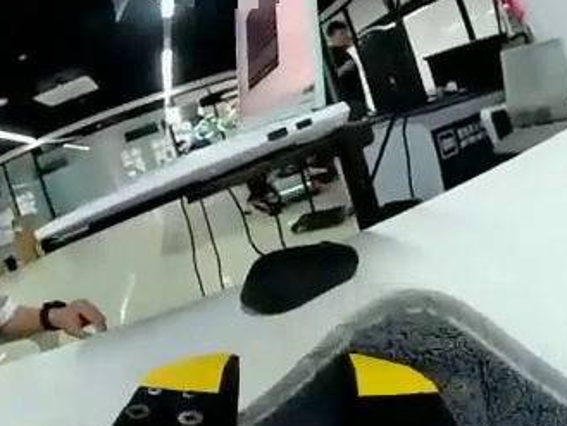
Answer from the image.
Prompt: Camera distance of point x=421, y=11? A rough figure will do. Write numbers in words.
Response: Three hundred thirty-nine centimetres

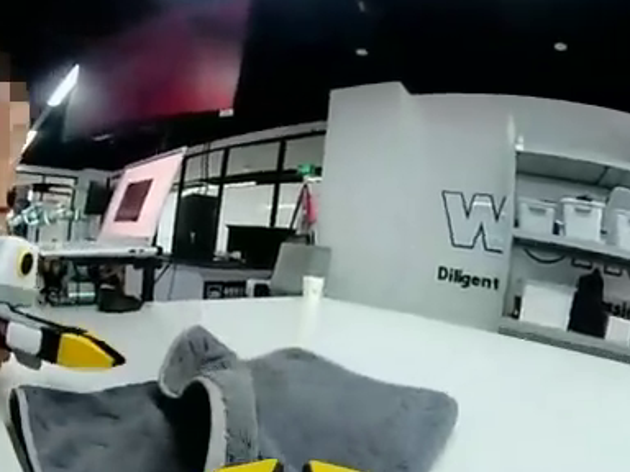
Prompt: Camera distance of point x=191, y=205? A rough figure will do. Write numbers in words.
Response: Three hundred centimetres

